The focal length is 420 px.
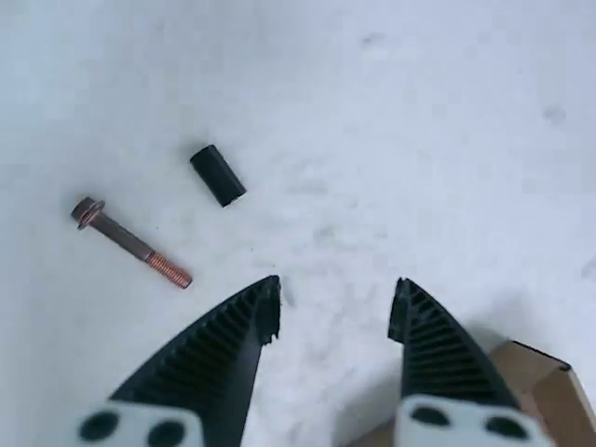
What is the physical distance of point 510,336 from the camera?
281 mm

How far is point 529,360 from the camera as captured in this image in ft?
0.82

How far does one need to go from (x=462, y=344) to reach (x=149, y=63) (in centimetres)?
22.2

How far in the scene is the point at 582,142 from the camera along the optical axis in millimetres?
289

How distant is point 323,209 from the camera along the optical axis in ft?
0.84

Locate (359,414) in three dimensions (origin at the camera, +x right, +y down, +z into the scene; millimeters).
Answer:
(33, 120, 265)

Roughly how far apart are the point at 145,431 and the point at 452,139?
0.821 feet

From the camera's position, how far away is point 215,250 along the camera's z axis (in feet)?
0.81

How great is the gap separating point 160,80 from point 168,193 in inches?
2.51

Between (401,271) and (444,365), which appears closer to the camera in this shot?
(444,365)

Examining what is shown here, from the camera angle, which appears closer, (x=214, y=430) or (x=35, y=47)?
(x=214, y=430)

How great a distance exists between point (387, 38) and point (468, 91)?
0.06m

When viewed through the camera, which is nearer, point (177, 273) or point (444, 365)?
point (444, 365)

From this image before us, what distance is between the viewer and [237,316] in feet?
0.37

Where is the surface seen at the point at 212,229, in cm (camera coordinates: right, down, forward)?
(-5.5, 0.3, 24.5)

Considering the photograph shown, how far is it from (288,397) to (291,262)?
0.270 ft

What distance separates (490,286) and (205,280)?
0.600 feet

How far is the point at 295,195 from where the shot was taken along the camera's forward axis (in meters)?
0.25

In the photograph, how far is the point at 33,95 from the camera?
8.93 inches

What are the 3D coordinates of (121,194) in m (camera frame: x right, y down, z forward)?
(-0.104, -0.017, 0.236)

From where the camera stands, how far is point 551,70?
0.28m
